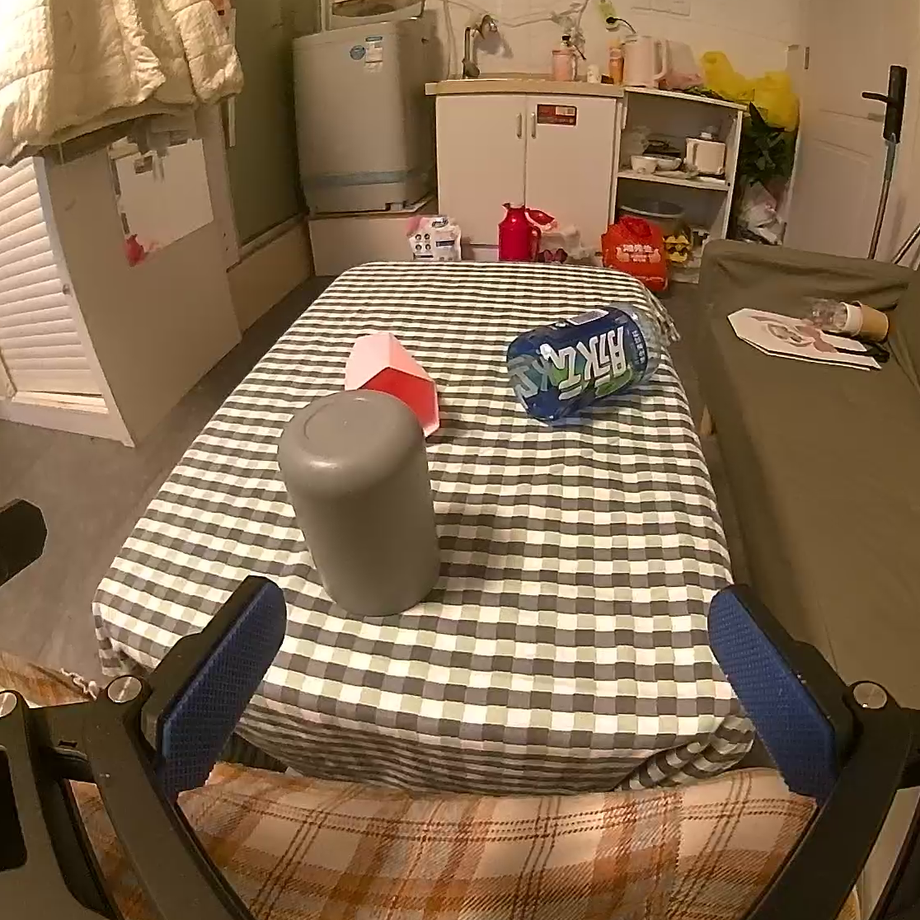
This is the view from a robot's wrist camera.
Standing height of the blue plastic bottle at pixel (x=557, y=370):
0.064 meters
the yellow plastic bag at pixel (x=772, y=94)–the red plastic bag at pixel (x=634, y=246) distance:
0.951 meters
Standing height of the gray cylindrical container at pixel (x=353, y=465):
0.101 meters
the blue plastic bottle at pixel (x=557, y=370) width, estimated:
0.064 meters
